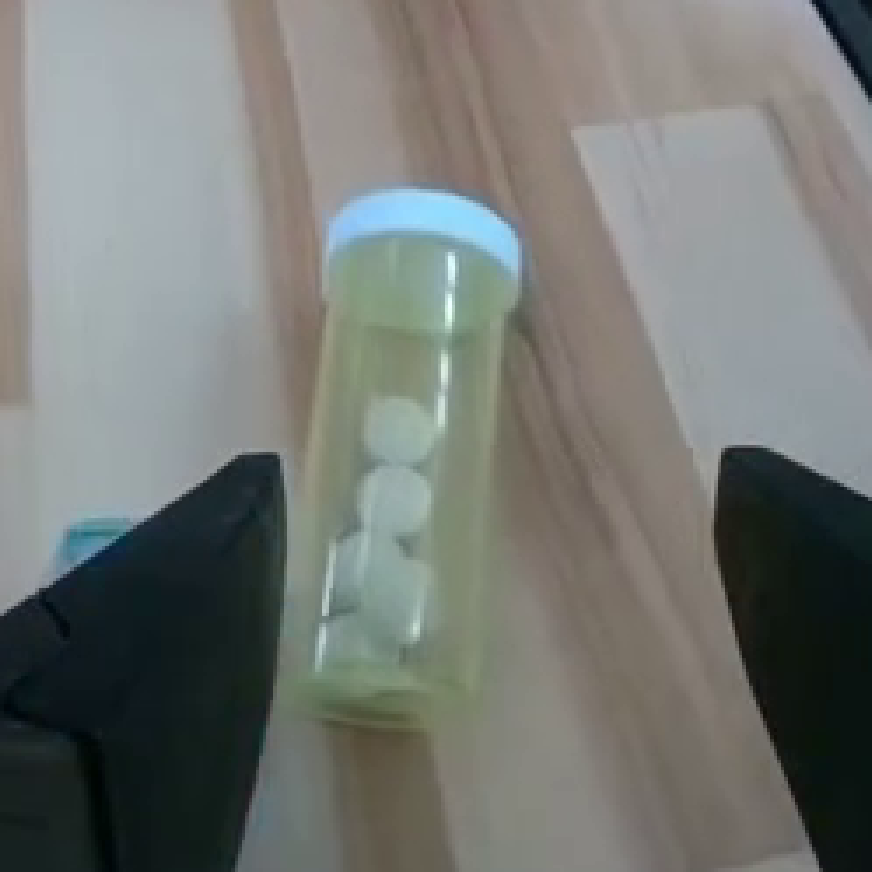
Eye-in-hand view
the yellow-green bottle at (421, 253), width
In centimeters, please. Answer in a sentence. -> I'd put it at 2.4 cm.
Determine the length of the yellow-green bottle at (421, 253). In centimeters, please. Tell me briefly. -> Roughly 6.5 cm at its longest.
